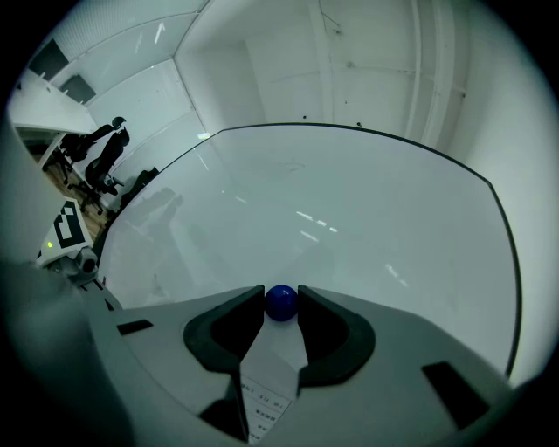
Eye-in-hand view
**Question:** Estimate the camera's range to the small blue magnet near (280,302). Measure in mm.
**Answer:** Roughly 98 mm

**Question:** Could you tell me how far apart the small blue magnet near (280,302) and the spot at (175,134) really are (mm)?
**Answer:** Roughly 3028 mm

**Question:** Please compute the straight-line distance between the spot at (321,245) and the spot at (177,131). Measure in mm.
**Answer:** Roughly 3034 mm

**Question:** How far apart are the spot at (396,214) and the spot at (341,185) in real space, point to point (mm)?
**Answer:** Roughly 79 mm

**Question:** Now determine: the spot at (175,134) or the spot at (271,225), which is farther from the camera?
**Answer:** The spot at (175,134)

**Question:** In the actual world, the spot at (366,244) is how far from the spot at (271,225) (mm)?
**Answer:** Roughly 104 mm

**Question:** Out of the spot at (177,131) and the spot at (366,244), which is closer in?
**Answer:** The spot at (366,244)

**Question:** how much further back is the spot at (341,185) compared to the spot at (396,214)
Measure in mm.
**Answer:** Roughly 46 mm

